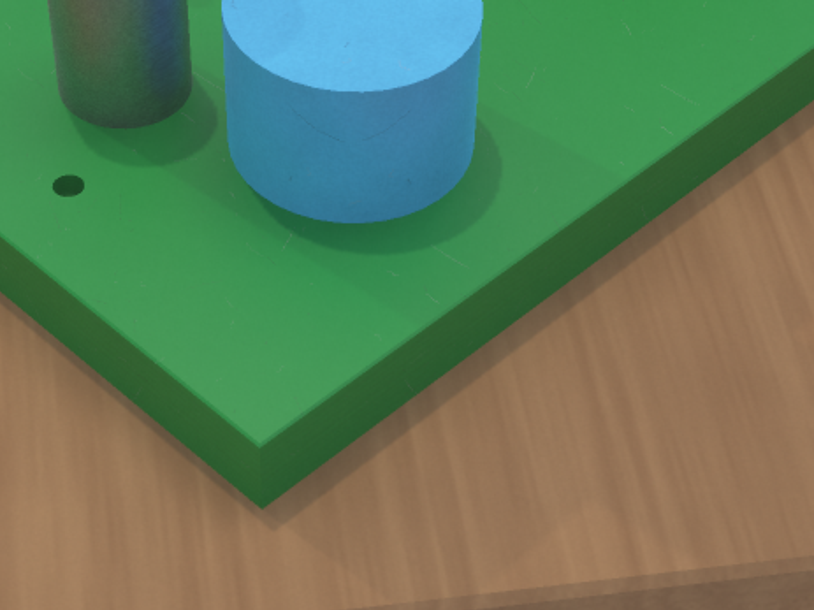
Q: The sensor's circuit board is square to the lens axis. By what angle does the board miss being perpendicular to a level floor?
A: 47°
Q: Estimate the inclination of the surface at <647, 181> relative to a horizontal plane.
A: 90°
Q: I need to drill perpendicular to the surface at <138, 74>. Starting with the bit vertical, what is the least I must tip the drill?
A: 90°
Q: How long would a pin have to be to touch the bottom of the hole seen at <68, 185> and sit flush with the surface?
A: 0.2 inches
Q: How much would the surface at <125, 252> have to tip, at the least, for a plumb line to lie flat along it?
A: 90°
